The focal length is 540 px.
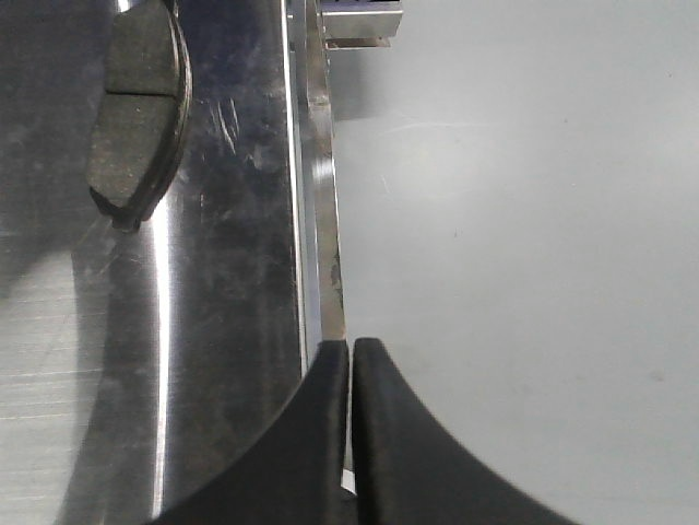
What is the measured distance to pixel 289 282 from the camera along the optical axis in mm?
236

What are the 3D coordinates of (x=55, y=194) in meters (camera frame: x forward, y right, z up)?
(0.247, -0.133, 0.023)

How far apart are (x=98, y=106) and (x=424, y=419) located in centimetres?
23.0

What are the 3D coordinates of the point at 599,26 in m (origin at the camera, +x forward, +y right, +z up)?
(1.073, 0.495, 0.431)

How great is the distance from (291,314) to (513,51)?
3.223 feet

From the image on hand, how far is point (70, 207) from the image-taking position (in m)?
0.246

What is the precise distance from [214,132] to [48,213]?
8.3 centimetres

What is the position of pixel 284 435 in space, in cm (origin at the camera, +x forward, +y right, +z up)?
(8.0, -0.9, -2.8)

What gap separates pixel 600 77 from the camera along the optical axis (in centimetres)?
103.9

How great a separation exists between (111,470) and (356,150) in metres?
0.837

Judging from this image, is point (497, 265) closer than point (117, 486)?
No

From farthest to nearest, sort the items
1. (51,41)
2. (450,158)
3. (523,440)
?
1. (450,158)
2. (523,440)
3. (51,41)

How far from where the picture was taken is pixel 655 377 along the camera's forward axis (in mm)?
968

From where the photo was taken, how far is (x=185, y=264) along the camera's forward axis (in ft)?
0.784

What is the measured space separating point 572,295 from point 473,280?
0.179 metres

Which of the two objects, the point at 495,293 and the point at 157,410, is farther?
the point at 495,293

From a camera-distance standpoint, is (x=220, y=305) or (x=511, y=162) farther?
(x=511, y=162)

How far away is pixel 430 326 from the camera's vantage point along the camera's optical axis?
3.190ft

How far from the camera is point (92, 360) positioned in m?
0.234

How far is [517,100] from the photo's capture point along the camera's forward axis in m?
1.023

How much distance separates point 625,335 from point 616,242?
16.7 cm

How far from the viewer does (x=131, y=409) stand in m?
0.230

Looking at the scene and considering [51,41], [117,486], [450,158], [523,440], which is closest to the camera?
[117,486]
